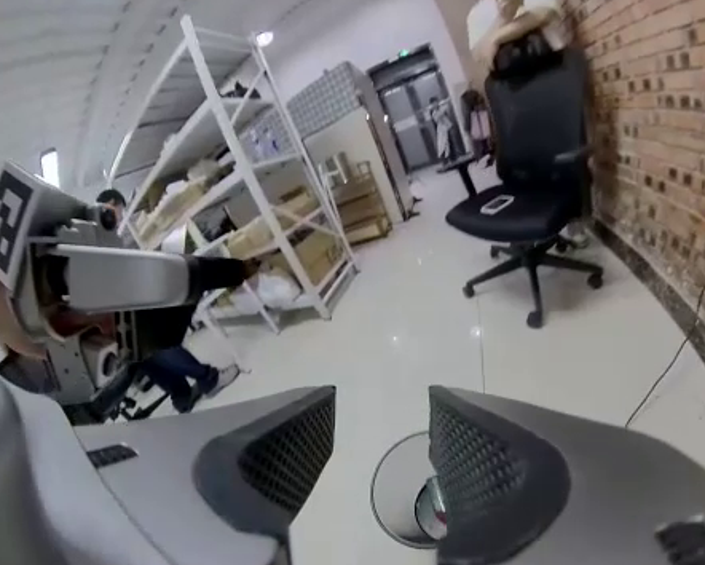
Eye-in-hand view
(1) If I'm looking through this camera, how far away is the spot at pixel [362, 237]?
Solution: 8.2 feet
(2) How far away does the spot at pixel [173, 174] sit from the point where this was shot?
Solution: 5.3 feet
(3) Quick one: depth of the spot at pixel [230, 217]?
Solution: 6.9 feet
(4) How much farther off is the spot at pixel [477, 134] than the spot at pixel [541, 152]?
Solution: 9.3 feet
